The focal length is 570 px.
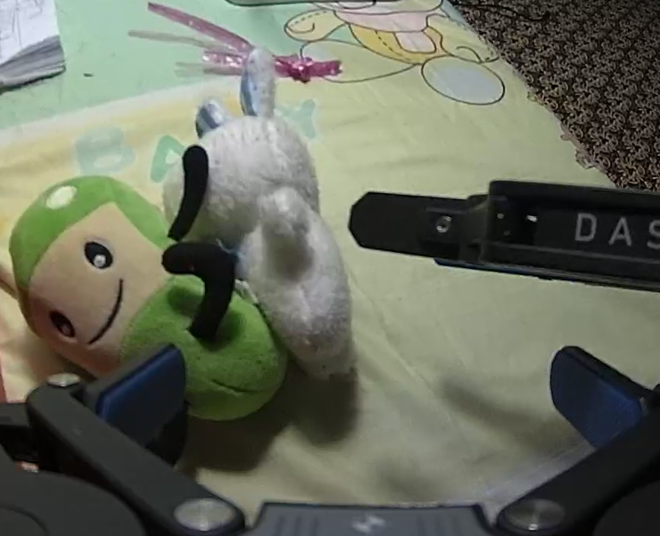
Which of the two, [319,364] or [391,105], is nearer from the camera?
[319,364]

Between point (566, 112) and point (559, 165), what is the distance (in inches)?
11.88

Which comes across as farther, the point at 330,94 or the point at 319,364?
the point at 330,94

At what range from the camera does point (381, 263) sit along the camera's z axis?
0.31 meters

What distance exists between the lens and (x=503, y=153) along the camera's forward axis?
0.37 meters

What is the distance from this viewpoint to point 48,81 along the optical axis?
36.5cm

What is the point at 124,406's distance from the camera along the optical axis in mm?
108

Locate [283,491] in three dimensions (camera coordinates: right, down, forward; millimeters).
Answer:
(-21, 97, 232)

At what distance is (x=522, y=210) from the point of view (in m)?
0.12

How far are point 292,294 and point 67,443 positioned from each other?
14.5 cm

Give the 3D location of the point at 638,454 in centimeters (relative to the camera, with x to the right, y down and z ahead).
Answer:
(4.4, 2.8, 7.1)

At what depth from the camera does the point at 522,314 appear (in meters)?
0.30

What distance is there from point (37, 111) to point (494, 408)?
1.125ft

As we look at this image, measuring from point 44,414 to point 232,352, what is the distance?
0.13 m

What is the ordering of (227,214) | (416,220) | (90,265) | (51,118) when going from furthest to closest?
(51,118)
(227,214)
(90,265)
(416,220)

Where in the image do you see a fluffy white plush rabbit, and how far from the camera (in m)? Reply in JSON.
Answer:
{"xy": [280, 231], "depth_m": 0.216}

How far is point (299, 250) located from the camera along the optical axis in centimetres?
22.5

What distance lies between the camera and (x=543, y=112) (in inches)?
15.99
